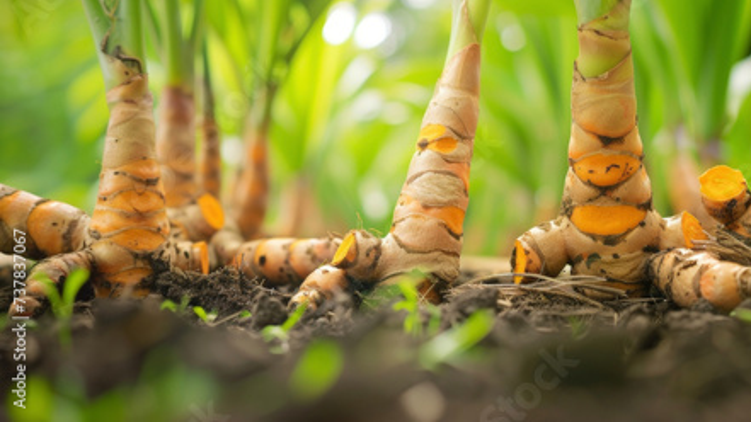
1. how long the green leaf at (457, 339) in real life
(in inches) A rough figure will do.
1
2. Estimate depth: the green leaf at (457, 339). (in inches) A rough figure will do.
9
